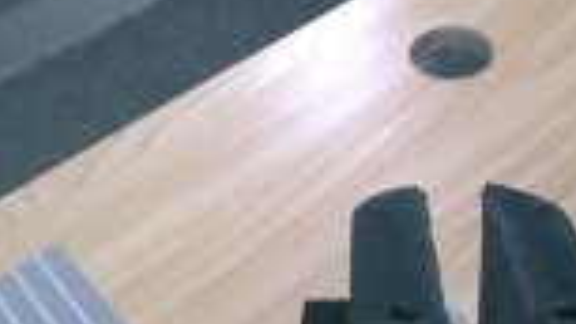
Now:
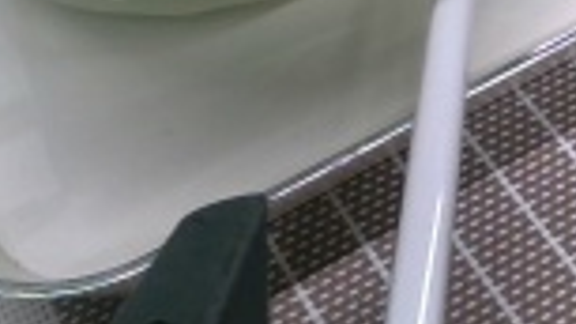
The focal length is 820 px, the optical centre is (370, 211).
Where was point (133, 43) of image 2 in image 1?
out of view
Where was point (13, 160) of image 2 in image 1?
out of view
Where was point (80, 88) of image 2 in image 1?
out of view
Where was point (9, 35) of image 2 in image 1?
out of view
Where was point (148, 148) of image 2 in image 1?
out of view
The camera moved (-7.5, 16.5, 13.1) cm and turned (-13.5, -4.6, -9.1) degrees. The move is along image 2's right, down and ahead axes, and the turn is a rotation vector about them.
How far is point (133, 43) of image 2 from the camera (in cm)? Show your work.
In image 1: out of view, so can't triangulate
Depth ≈ 15.0 cm
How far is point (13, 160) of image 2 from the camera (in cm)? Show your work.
In image 1: out of view, so can't triangulate
Depth ≈ 14.0 cm
